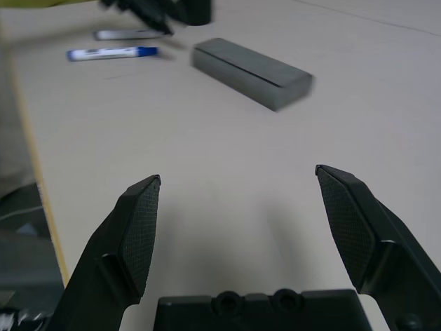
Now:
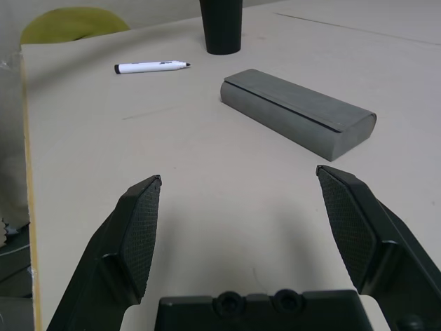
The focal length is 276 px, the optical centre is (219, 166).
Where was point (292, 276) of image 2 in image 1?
[236, 184]
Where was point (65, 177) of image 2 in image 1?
[59, 124]
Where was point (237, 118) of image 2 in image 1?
[204, 80]
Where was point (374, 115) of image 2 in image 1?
[311, 76]
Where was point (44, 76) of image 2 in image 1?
[25, 41]
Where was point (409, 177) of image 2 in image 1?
[333, 122]
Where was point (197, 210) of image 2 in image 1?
[169, 145]
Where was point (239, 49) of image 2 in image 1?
[211, 21]
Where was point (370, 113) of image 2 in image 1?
[308, 74]
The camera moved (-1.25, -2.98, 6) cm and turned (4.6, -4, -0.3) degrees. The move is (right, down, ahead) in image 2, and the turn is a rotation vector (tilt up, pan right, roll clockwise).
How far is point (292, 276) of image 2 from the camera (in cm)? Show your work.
Same point in image 1: (236, 184)
Lens distortion: small
With the camera's turn undone = (236, 184) rotated by (-4.6, 4, 0.3) degrees = (256, 207)
Parallax in y = 207 - 276 = -69 px
Pixels from centre = 207 - 166 = 41 px
Depth = (focal length · move down - pixels from centre · move ahead) / parallax = (276 · (-2.98) - 41 · 6) / (-69) = (-822.48 - 246) / (-69) = -1068.48 / (-69) = 15.5 cm
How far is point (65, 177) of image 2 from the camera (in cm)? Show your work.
Same point in image 1: (59, 124)
Lens distortion: small
With the camera's turn undone = (59, 124) rotated by (-4.6, 4, 0.3) degrees = (85, 147)
Parallax in y = 147 - 177 = -30 px
Pixels from centre = 147 - 166 = -19 px
Depth = (focal length · move down - pixels from centre · move ahead) / parallax = (276 · (-2.98) - (-19) · 6) / (-30) = (-822.48 - (-114)) / (-30) = -708.48 / (-30) = 23.6 cm
